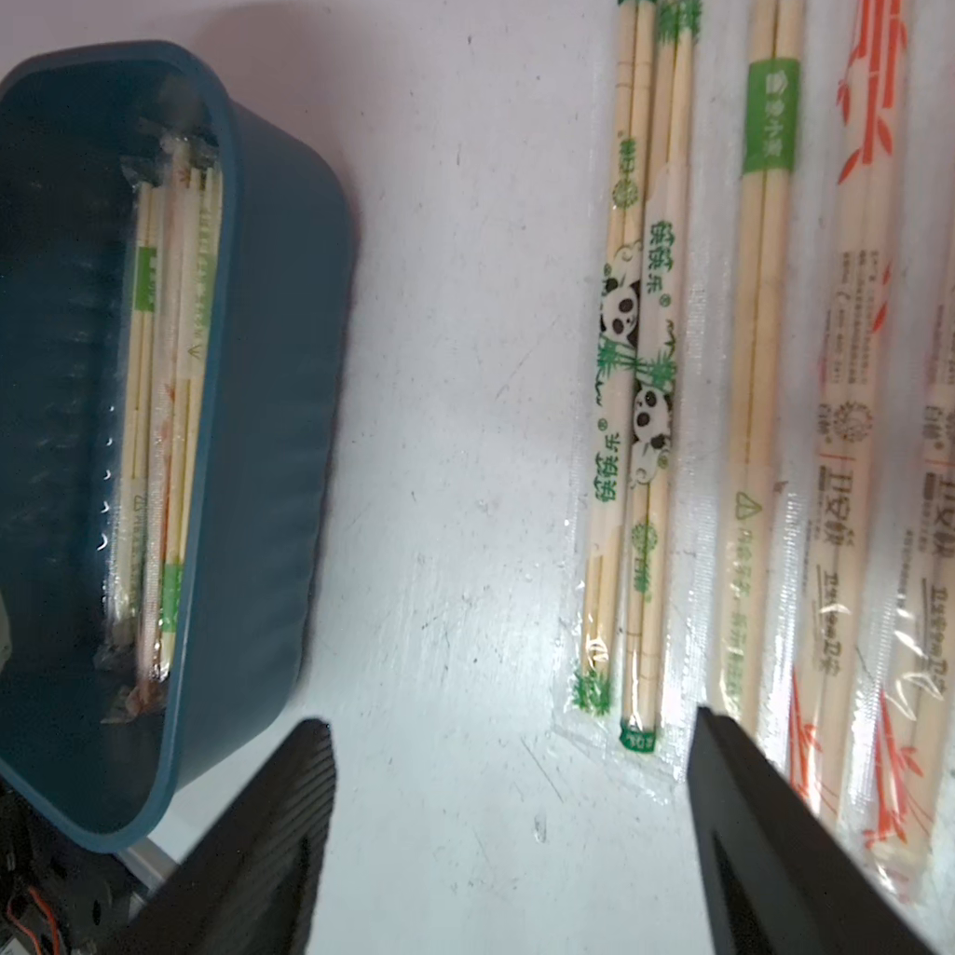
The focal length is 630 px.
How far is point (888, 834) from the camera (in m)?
0.152
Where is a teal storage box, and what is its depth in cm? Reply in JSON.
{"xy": [80, 110], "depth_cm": 24.2}
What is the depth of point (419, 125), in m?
0.225
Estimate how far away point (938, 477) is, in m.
0.149
